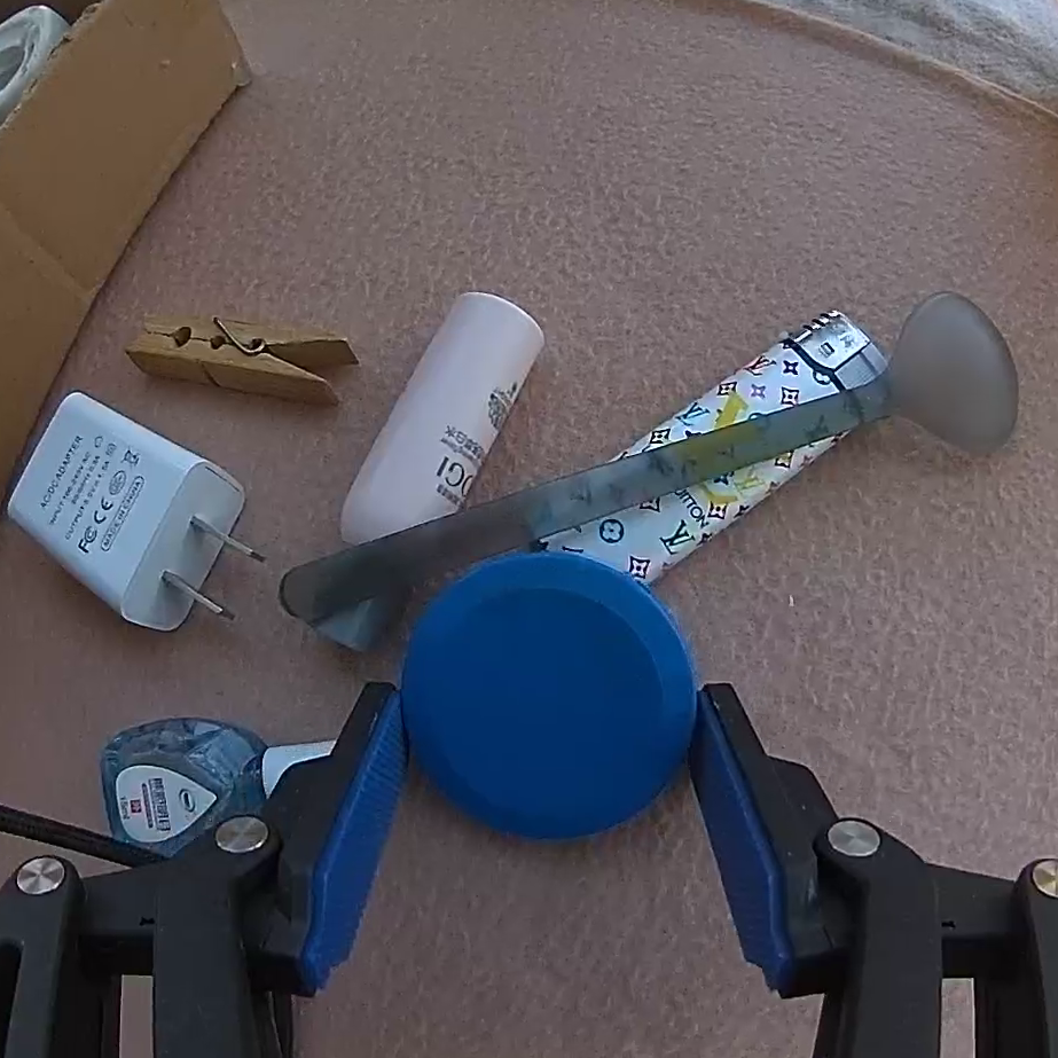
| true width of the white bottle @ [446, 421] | 2.0cm. |
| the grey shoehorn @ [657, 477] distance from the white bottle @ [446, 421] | 3.9cm. |
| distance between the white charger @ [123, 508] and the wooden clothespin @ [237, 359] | 4.2cm. |
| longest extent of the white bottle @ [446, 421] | 5.0cm. |
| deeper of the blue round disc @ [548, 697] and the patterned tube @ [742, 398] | The patterned tube. |
